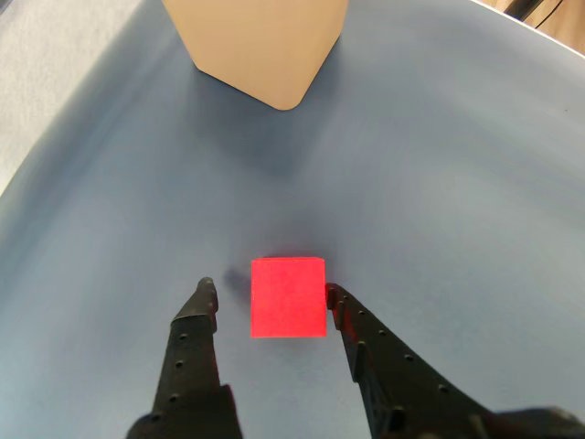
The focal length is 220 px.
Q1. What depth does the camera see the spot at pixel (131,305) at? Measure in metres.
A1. approx. 0.15 metres

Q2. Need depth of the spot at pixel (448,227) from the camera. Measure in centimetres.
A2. approx. 14 centimetres

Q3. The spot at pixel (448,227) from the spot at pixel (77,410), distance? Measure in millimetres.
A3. approx. 263 millimetres

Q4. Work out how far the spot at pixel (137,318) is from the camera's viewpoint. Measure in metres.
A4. approx. 0.14 metres

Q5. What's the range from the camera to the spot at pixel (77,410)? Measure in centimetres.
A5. approx. 14 centimetres

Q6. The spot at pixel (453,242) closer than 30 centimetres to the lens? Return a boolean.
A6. true

